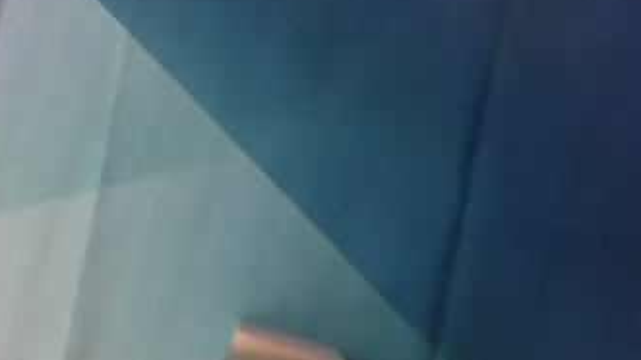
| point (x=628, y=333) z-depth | 507 millimeters |
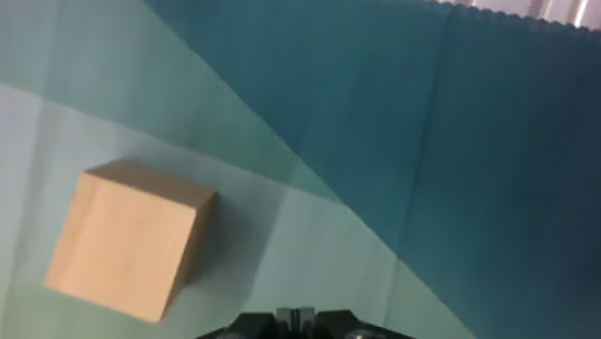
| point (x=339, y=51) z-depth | 384 millimeters |
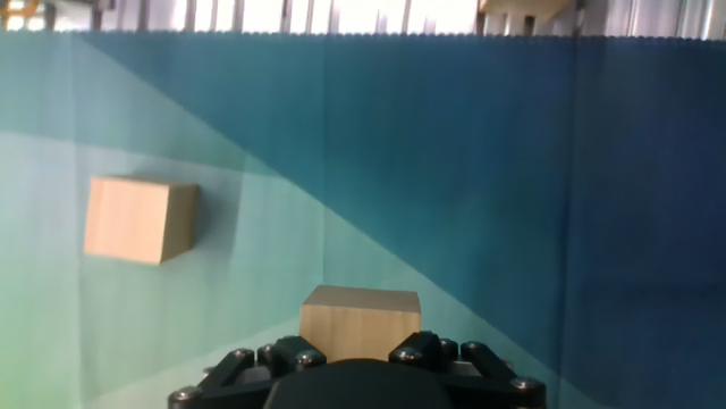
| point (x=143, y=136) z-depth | 439 millimeters |
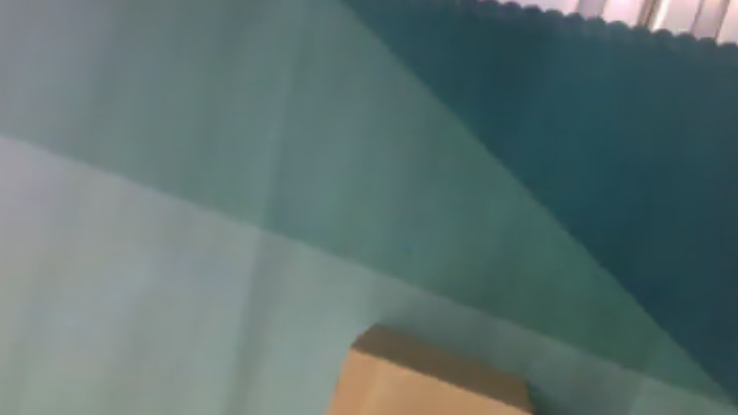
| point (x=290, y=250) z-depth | 340 millimeters |
